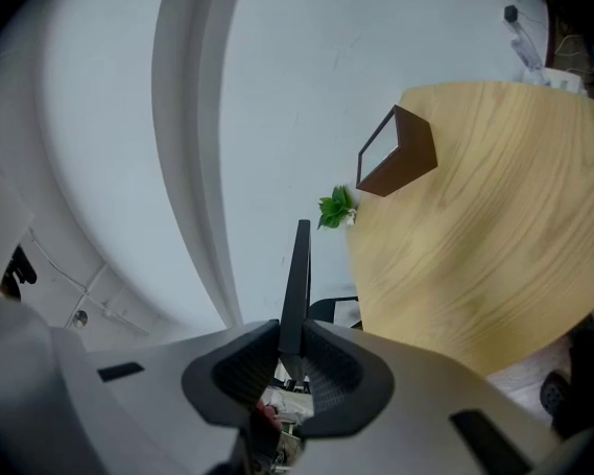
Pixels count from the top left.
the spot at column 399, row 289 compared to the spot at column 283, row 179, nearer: the spot at column 399, row 289
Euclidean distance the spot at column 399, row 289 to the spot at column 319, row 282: 31.2 inches
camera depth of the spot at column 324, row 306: 36.9 inches
